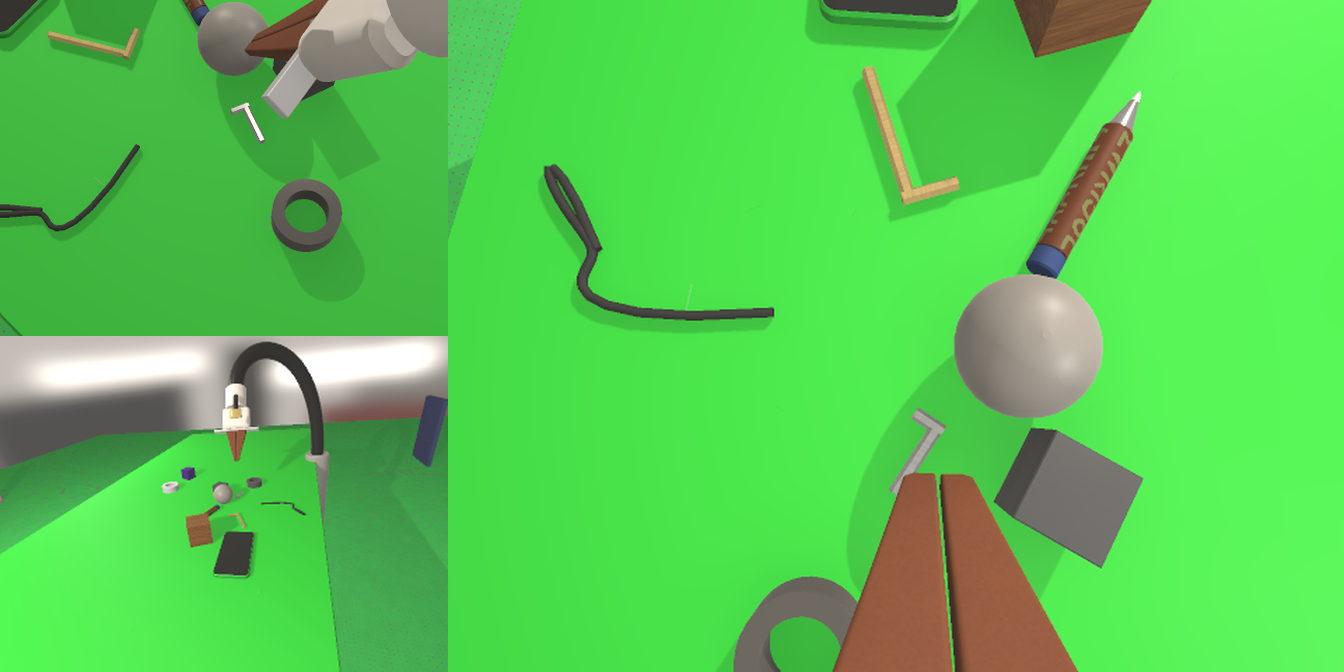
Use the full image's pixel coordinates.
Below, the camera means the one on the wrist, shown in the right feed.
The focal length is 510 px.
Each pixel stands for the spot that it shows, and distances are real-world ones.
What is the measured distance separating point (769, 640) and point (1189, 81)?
323 mm

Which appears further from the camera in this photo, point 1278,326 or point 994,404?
point 1278,326

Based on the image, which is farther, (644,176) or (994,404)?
(644,176)

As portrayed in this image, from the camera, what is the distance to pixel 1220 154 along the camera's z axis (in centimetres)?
24.6

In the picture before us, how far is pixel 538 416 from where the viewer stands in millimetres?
224

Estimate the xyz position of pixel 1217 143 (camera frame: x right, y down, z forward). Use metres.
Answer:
(0.156, -0.093, 0.247)

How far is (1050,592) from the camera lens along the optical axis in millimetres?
214

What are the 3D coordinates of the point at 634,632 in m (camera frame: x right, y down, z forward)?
(-0.108, 0.123, 0.211)

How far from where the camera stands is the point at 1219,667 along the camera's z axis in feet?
0.690

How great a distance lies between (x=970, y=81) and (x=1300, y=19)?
0.172 metres

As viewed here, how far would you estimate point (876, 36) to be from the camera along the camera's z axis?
25.4 cm

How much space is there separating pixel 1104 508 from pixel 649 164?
0.249m

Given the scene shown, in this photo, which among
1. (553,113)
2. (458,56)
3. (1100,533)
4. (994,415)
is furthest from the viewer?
(458,56)

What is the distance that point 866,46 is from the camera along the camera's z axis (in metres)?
0.254

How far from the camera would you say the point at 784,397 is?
0.742 feet

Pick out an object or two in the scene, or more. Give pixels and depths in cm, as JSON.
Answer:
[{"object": "block", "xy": [1068, 494], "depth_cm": 18.6}, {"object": "hex key", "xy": [922, 447], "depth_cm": 21.8}, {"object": "ball", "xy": [1028, 346], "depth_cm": 17.4}, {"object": "marker", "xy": [1084, 194], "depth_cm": 22.6}]

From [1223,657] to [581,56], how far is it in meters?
0.400

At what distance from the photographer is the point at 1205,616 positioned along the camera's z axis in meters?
0.213
